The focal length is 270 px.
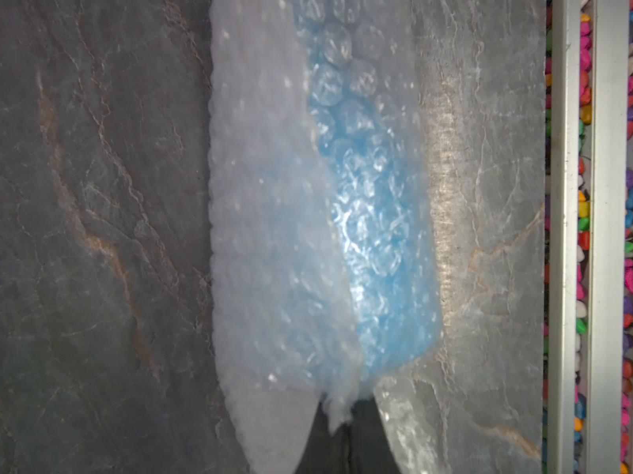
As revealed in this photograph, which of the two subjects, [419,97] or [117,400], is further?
[117,400]

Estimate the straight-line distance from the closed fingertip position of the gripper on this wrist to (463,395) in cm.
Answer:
11.0

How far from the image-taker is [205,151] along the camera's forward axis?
162 millimetres

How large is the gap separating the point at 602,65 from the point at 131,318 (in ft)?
1.05

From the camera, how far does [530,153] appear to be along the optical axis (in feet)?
0.48

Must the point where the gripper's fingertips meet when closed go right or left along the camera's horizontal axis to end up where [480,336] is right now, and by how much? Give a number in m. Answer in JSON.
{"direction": "right", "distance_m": 0.091}

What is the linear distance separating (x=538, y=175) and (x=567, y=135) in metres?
0.03

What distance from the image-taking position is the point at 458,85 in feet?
0.49

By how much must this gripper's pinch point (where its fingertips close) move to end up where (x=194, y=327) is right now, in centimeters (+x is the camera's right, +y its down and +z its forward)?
(-8.1, 0.1, 7.3)

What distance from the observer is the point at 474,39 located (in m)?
0.15

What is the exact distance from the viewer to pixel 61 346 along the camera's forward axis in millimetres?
175

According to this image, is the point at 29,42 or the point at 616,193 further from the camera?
the point at 29,42

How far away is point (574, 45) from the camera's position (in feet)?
0.48

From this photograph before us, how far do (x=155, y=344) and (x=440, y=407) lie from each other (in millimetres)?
177

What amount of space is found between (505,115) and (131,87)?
0.22m

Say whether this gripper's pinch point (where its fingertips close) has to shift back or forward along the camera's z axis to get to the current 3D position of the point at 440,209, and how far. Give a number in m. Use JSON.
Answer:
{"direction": "forward", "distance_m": 0.057}

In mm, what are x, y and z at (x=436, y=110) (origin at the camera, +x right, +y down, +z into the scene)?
(71, -70, 150)

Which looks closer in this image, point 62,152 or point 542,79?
point 542,79

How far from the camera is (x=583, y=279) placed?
15.3 centimetres

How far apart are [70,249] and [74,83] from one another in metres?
0.09

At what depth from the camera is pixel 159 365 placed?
0.561ft

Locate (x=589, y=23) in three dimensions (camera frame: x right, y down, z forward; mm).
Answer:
(168, -123, 147)

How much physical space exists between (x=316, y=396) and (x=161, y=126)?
0.16 meters

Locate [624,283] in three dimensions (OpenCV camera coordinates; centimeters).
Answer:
(19.5, 2.7, 15.0)

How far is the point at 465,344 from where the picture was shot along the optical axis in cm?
15.5
